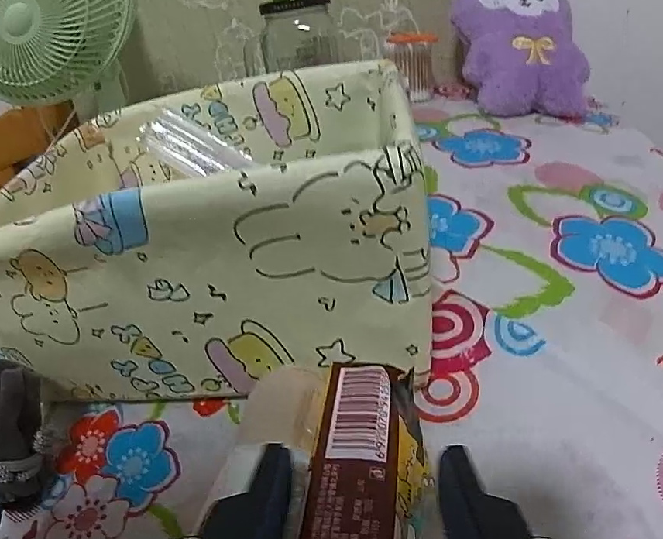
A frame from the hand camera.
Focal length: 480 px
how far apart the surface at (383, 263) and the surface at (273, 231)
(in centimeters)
It comes to 3.4 cm.
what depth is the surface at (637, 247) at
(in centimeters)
Estimated at 23.5 cm.
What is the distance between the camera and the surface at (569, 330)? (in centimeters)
Maybe 19.1 cm.
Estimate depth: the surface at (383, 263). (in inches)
The camera is 5.7 in from the surface at (383, 263).
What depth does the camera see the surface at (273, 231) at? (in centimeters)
13.9 cm.
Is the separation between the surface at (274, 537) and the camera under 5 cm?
No.
